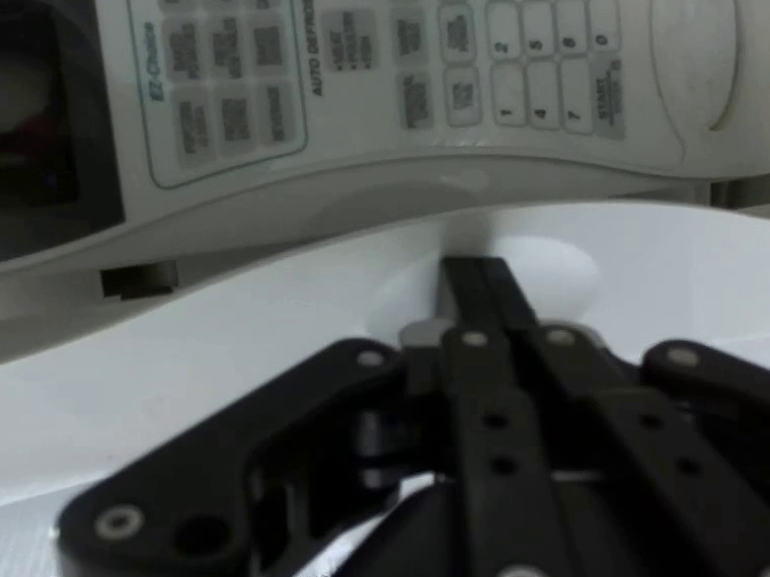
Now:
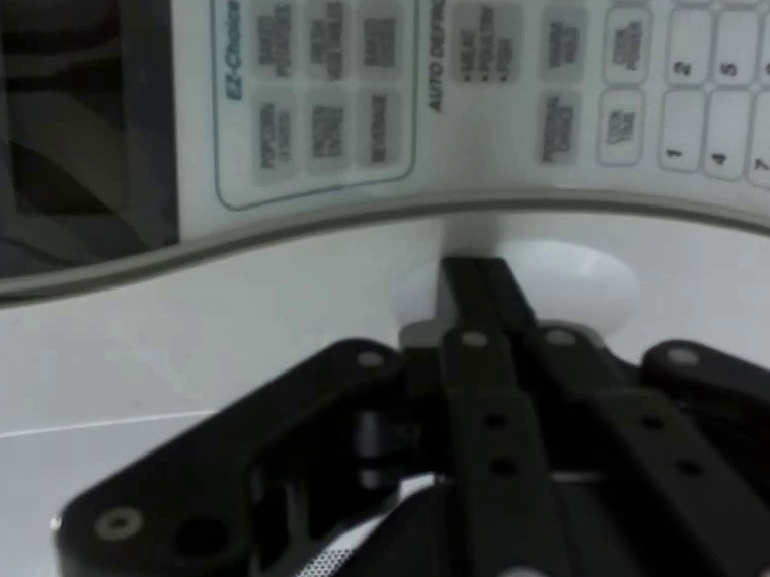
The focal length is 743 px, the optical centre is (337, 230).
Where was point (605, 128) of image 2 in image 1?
[451, 97]
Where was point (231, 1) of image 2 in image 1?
[146, 23]
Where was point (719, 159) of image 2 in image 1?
[541, 114]
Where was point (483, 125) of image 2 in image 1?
[357, 103]
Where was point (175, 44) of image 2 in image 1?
[105, 60]
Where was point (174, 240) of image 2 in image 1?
[120, 219]
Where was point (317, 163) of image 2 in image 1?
[230, 146]
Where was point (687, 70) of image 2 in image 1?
[505, 48]
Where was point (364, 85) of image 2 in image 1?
[259, 80]
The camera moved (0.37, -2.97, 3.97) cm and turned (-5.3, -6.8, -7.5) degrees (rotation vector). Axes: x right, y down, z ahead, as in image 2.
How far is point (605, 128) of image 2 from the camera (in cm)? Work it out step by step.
In image 1: (451, 97)
Lens distortion: small
Corrected for the turn = (451, 97) rotated by (5.3, 6.8, 7.5) degrees = (569, 43)
Shift in y = 43 − 128 = -85 px
Pixels from centre = 43 − 230 = -187 px
Depth = (focal length × move down − pixels from centre × move ahead) / shift = (743 × (-2.97) − (-187) × 3.97) / (-85) = (-2206.71 − (-742.39)) / (-85) = -1464.32 / (-85) = 17.2 cm
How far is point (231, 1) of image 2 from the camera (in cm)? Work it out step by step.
In image 1: (146, 23)
Lens distortion: small
Corrected for the turn = (146, 23) rotated by (5.3, 6.8, 7.5) degrees = (266, -66)
Shift in y = -66 − 1 = -67 px
Pixels from centre = -66 − 230 = -296 px
Depth = (focal length × move down − pixels from centre × move ahead) / shift = (743 × (-2.97) − (-296) × 3.97) / (-67) = (-2206.71 − (-1175.12)) / (-67) = -1031.59 / (-67) = 15.4 cm
